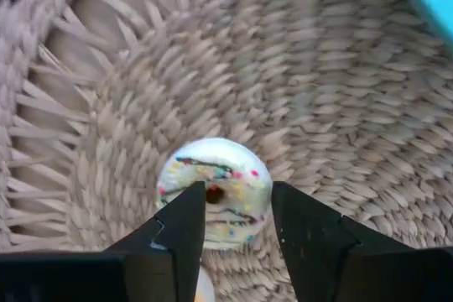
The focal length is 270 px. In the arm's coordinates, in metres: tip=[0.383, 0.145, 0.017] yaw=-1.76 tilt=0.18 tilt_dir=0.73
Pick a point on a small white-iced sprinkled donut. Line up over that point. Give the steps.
Small white-iced sprinkled donut: at (216, 175)
Going straight down, the gripper lands at: (244, 195)
Gap right in the picture ≈ -0.012 m
Gap up in the picture ≈ 0.009 m
Picture right, in the arm's axes = (cos(yaw), sin(yaw)) = (cos(-1.76), sin(-1.76)) = (-0.188, -0.982)
Picture up, in the arm's axes = (-sin(yaw), cos(yaw)) = (0.982, -0.188)
Move = gap right * picture right + gap up * picture up = -0.012 * (-0.188, -0.982) + 0.009 * (0.982, -0.188) = (0.011, 0.010) m
Target = tip + move = (0.383, 0.145) + (0.011, 0.010) = (0.394, 0.155) m
Length of the move = sqrt(0.011^2 + 0.010^2) = 0.015 m
Lined up to begin with (within 0.02 m)? 0.015 < 0.02, so yes
